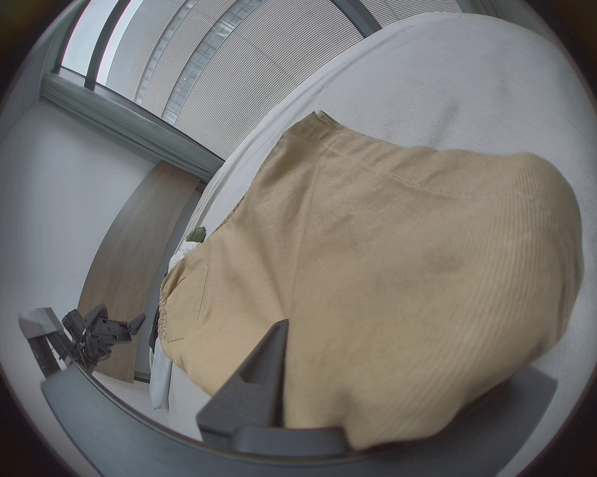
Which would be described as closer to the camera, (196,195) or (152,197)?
(152,197)

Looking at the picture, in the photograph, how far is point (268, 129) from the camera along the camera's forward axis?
16.56 inches

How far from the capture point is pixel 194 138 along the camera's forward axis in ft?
3.284

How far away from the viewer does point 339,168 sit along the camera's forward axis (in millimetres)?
139

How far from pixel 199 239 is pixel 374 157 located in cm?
46.6

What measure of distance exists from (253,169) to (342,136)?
220 millimetres

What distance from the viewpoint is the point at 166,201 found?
3.092ft

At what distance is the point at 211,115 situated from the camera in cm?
87.9

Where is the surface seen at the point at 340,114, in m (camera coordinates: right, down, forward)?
(0.054, -0.156, 0.168)

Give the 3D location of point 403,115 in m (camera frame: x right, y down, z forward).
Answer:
(0.086, -0.101, 0.096)

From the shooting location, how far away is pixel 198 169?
1107 mm

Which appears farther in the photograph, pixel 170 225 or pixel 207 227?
pixel 170 225

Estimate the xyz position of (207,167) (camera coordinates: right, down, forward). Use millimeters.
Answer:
(-716, -568, 1111)

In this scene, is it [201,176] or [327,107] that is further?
[201,176]

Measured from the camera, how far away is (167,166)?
1.009 m

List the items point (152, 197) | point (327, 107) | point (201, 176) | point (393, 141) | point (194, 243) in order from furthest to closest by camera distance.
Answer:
point (201, 176)
point (152, 197)
point (194, 243)
point (327, 107)
point (393, 141)

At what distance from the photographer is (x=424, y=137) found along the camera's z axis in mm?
78

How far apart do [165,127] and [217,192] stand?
0.961 m

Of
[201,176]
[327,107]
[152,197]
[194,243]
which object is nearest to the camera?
[327,107]

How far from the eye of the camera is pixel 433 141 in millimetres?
72

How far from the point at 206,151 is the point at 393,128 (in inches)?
52.40

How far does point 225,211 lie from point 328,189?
28.5cm

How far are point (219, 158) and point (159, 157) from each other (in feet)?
1.642
